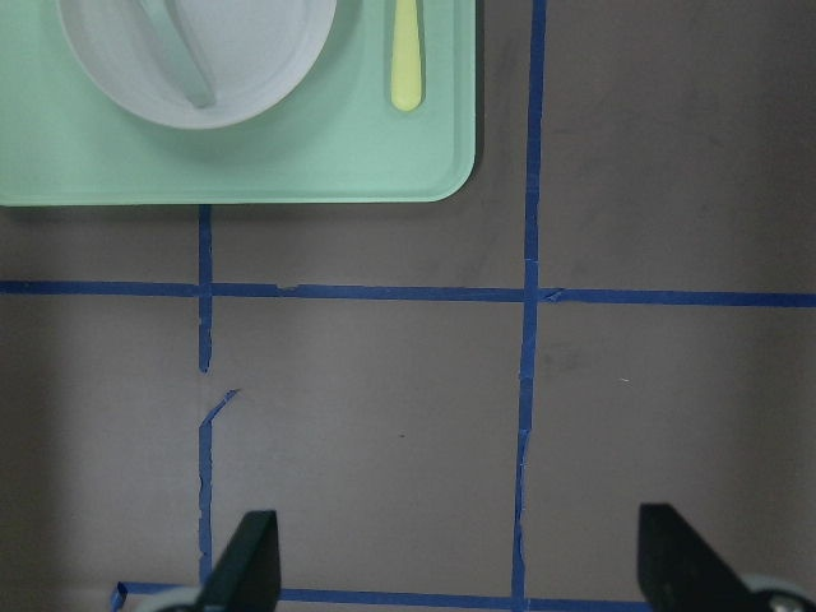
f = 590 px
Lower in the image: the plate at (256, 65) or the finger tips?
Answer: The finger tips.
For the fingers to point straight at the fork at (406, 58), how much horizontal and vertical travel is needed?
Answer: 1.8cm to the left, 20.9cm up.
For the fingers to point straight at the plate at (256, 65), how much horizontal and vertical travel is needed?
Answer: 12.7cm to the left, 20.6cm up.
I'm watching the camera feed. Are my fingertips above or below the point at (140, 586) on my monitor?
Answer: Above.
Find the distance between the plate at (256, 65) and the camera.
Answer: 43.1cm.
